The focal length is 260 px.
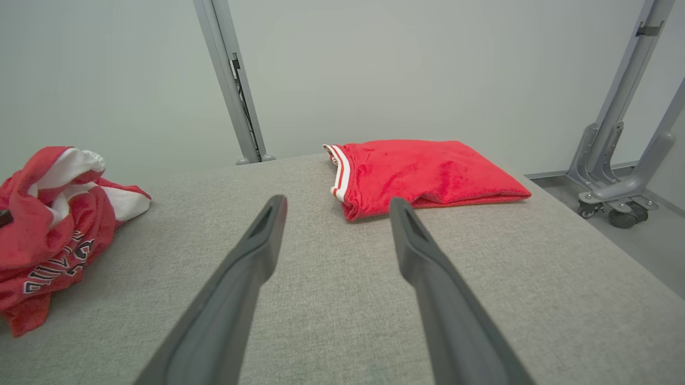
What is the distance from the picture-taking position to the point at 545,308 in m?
0.19

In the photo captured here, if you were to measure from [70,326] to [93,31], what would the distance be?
0.63m

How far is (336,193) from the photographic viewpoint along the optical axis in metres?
0.27

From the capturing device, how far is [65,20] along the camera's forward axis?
1.649ft

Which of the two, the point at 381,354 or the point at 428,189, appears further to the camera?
the point at 428,189

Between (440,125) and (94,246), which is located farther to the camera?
(440,125)

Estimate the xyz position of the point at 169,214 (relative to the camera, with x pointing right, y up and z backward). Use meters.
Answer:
(-0.211, -0.031, -0.316)

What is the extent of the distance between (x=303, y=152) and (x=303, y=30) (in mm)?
294

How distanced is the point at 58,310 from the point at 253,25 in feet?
1.90

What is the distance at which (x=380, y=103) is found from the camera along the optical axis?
682 millimetres

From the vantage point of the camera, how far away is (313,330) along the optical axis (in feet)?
0.61

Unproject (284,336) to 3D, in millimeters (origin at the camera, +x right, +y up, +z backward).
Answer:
(-41, -105, -185)

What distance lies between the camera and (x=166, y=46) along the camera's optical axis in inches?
21.92

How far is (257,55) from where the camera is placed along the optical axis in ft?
1.94

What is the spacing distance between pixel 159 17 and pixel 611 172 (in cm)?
130.5

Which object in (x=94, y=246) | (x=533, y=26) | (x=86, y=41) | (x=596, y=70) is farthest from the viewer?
(x=596, y=70)

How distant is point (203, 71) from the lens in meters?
0.59
